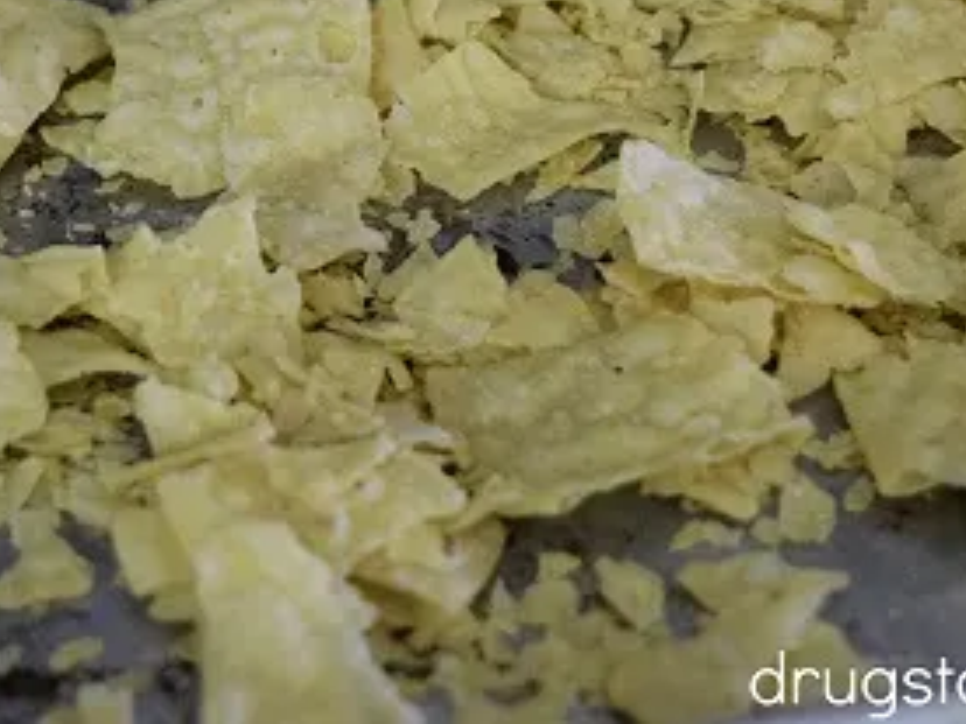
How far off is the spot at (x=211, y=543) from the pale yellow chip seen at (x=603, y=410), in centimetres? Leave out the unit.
6.2
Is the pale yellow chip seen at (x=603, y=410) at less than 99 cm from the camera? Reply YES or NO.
YES
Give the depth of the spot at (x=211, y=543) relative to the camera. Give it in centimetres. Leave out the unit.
47.6
